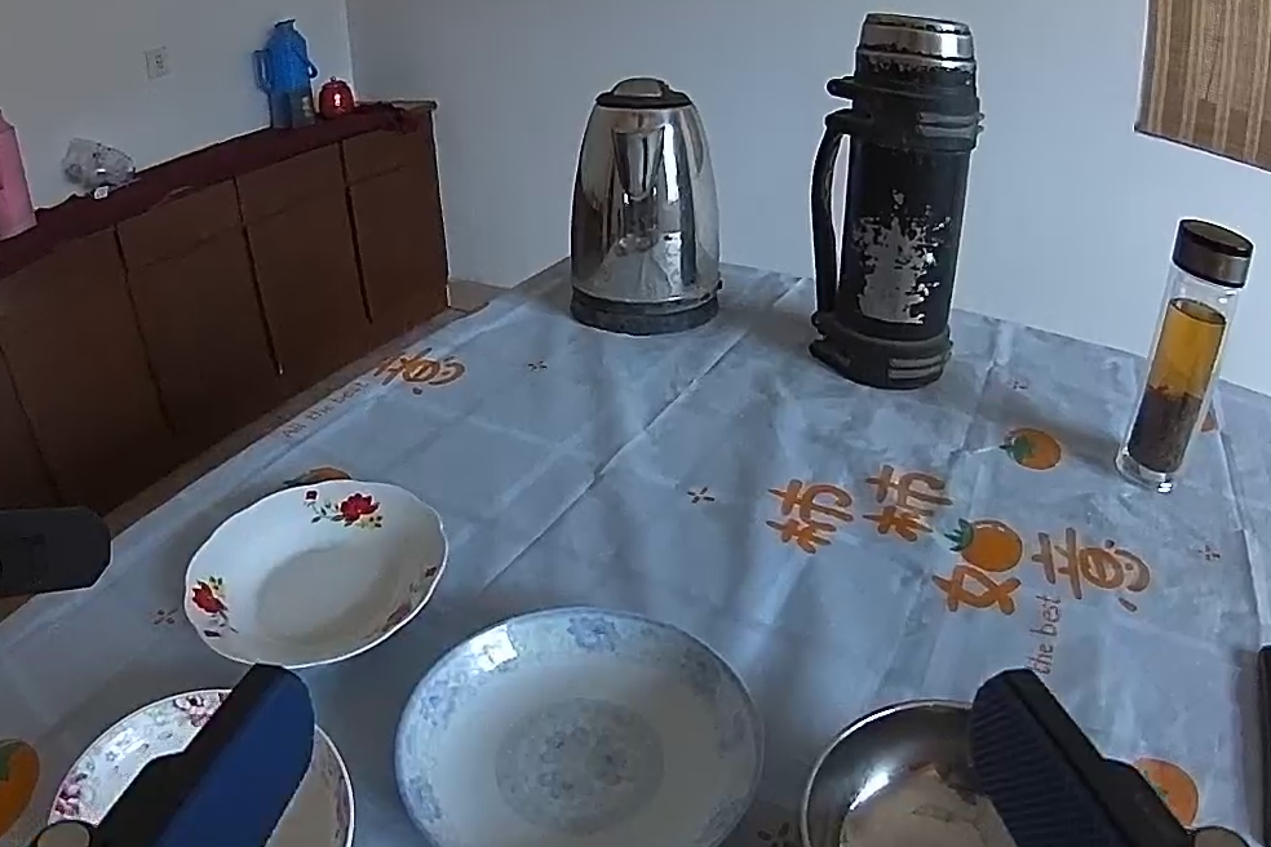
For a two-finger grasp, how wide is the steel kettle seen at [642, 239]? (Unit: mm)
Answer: 148 millimetres or so.
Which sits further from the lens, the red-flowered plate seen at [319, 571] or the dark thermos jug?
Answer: My answer is the dark thermos jug.
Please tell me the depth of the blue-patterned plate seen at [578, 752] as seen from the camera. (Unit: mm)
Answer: It's 383 millimetres away.
